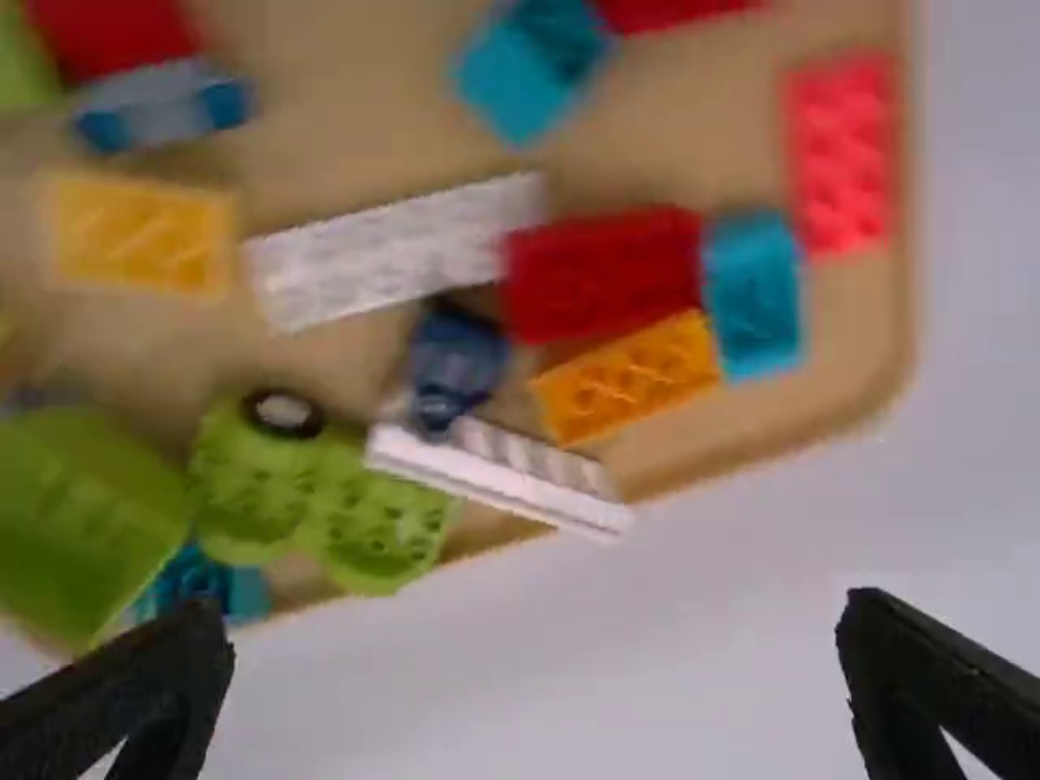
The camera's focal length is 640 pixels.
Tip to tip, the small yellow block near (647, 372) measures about 66 mm.
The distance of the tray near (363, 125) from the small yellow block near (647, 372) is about 126 mm.
